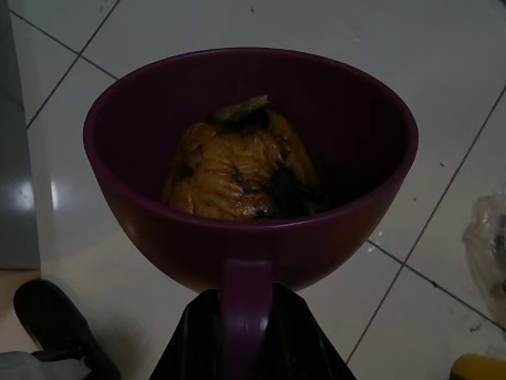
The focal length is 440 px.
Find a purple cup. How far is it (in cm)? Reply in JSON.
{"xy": [351, 99], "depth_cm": 14.6}
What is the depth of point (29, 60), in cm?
62.7
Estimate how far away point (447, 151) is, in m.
0.66
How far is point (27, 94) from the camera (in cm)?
62.3
